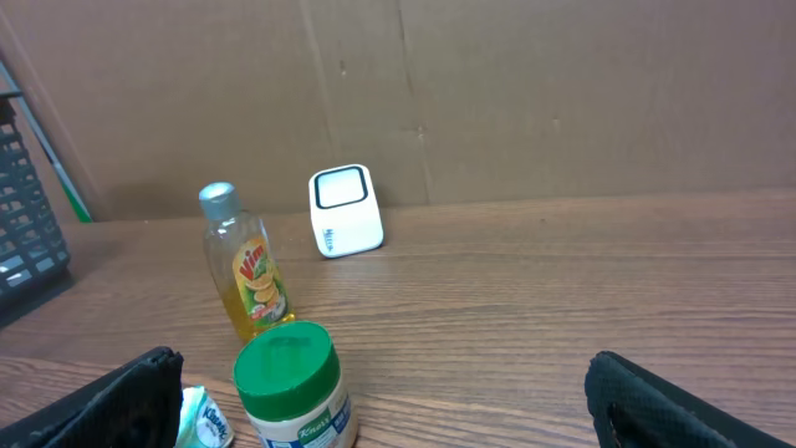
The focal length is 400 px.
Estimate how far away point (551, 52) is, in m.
0.508
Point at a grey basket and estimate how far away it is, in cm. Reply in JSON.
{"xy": [34, 255], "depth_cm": 55.9}
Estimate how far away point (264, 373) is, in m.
0.253
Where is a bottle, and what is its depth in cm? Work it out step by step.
Location: (244, 269)
Endpoints: (211, 269), (269, 248)
Size in pixels = √((269 − 211)² + (269 − 248)²) = 62 px
True size ≈ 5.6 cm
Depth = focal length × true size / size in pixels = 400 × 5.6 / 62 = 36.1 cm
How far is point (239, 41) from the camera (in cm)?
62.8
